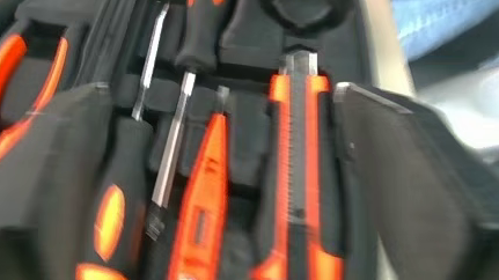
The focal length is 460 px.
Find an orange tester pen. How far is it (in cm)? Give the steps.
Location: (198, 242)
Edges: (178, 222), (224, 229)
Size in pixels = sqrt((224 - 178)^2 + (229 - 222)^2) = 47 px
True size ≈ 2.0 cm
Distance from the camera = focal length * true size / size in pixels = 460 * 2.0 / 47 = 19.6 cm
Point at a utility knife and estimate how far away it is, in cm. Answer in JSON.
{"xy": [301, 190], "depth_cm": 20.9}
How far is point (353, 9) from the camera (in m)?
0.278
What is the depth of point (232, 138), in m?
0.228
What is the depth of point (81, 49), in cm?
26.3
